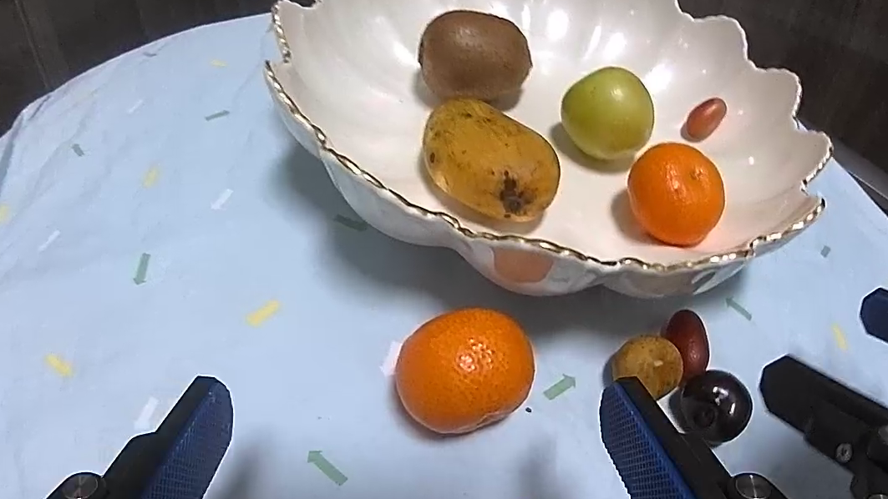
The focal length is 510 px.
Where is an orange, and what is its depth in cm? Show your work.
Position in the image: (465, 366)
Opposite edges: (398, 396), (530, 343)
Span in pixels = √((530 - 398)² + (396 - 343)²) = 142 px
Physical span ≈ 4.4 cm
Depth = focal length × physical span / span in pixels = 510 × 4.4 / 142 = 15.8 cm
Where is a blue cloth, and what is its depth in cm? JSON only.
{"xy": [150, 238], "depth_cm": 21.5}
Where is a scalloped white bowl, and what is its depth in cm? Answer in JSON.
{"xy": [349, 95], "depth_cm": 26.1}
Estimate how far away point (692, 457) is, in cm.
7.7
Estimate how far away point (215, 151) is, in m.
0.258
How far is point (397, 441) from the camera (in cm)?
16.6
